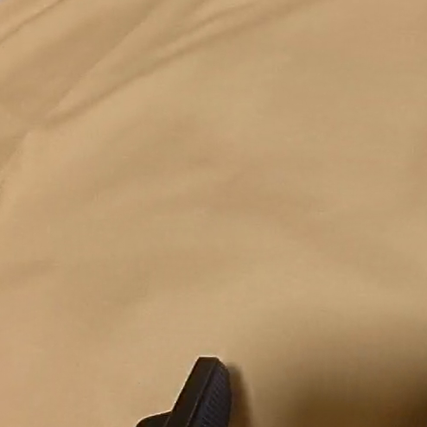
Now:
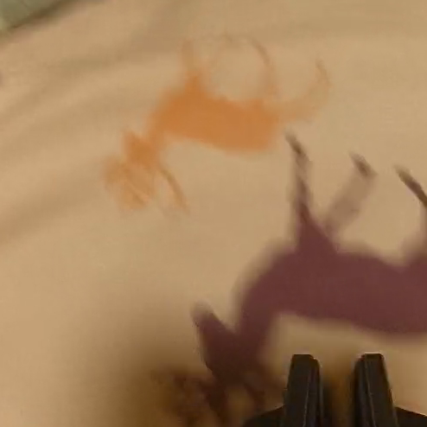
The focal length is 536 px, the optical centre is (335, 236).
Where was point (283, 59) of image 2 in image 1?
out of view
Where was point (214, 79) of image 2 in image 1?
out of view
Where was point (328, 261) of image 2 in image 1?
out of view
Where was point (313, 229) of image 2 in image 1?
out of view
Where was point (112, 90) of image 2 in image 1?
out of view
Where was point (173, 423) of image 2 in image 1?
out of view
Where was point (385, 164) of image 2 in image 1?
out of view
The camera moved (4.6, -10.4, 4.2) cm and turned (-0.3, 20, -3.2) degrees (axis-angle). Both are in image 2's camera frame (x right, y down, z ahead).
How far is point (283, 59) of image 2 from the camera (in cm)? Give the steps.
In image 1: out of view, so can't triangulate
Depth by eye ≈ 19.1 cm
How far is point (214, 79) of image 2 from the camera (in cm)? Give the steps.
In image 1: out of view, so can't triangulate
Depth by eye ≈ 18.4 cm
